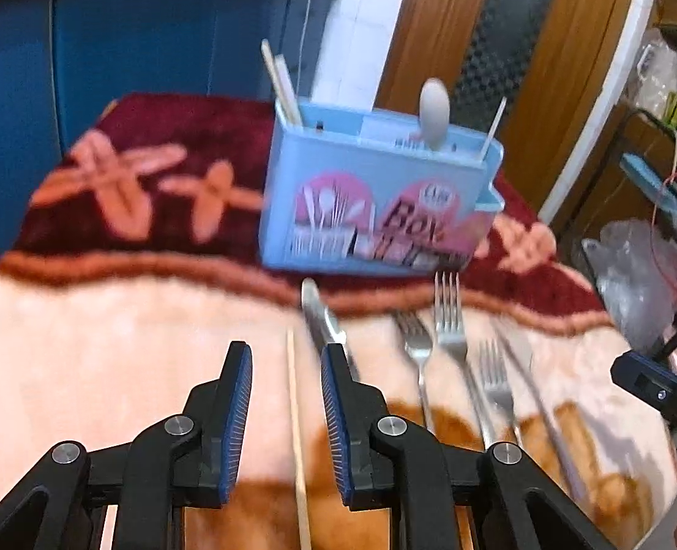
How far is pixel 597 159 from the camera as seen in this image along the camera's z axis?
1.095 m

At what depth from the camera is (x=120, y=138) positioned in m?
0.340

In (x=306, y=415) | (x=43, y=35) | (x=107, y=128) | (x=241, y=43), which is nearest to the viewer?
(x=306, y=415)

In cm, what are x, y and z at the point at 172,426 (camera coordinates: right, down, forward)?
(-3.6, 3.5, 7.4)

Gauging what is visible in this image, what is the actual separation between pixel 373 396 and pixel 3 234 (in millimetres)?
743

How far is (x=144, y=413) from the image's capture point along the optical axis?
17.0cm

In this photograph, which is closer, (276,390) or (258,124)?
(276,390)

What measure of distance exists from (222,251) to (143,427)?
14.6cm

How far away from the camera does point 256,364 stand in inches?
8.35

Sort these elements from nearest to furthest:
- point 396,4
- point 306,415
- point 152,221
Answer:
point 306,415, point 152,221, point 396,4

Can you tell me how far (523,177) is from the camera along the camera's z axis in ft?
4.759

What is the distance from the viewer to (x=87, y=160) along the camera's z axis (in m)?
0.297

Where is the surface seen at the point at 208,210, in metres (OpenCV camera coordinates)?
(-0.107, -0.053, 0.297)

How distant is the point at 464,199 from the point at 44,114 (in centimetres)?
67.5

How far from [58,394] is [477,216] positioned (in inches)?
12.25

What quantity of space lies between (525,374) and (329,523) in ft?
0.602

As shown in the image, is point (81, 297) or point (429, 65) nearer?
point (81, 297)

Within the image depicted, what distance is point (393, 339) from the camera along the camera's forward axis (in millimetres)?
253

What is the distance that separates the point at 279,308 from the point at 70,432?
151mm

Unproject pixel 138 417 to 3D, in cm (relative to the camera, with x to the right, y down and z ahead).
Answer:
(-10.2, 7.7, 16.8)

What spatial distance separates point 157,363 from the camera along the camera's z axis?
19.2 cm

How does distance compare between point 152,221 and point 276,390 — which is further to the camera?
point 152,221

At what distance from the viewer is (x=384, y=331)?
0.255m
